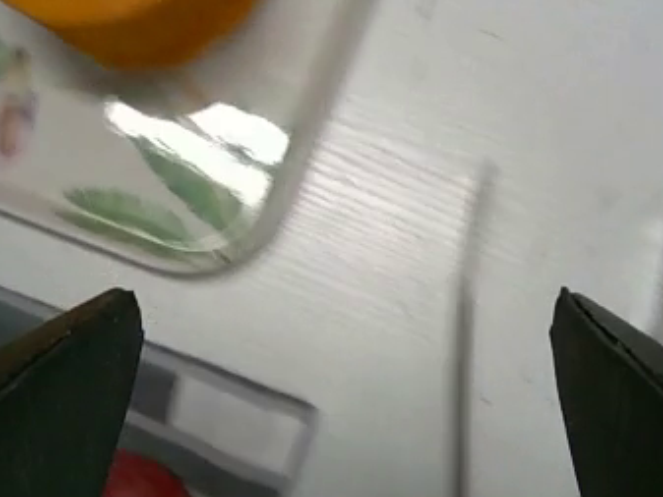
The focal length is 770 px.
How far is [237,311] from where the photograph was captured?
35.6 cm

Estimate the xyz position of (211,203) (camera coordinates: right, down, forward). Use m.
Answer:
(-0.055, -0.021, 0.358)

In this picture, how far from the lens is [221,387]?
0.34m

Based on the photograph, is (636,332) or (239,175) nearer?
(636,332)

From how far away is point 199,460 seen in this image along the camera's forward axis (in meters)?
0.34

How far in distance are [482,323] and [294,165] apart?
11.3cm

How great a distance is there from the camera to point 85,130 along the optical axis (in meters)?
0.36

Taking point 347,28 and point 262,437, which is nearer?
point 262,437

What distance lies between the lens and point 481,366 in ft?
1.15

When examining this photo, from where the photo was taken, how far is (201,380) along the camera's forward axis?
0.34 metres

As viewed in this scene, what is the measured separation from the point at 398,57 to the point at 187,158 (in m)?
0.11

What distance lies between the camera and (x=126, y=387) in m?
0.15

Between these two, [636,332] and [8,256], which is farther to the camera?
[8,256]

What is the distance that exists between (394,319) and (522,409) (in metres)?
0.07

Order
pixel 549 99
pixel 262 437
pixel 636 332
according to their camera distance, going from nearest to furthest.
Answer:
1. pixel 636 332
2. pixel 262 437
3. pixel 549 99

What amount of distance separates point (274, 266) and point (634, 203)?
0.562 ft

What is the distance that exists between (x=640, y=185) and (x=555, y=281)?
62 mm

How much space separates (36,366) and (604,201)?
0.993 feet

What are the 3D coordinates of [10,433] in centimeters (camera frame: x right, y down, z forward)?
(-4.1, 2.3, 10.1)

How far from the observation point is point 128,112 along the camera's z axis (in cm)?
36.2

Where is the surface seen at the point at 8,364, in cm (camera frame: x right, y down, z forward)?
(-4.3, 1.5, 10.6)

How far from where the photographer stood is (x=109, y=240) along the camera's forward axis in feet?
1.17

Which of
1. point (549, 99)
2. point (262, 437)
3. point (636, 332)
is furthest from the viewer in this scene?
point (549, 99)
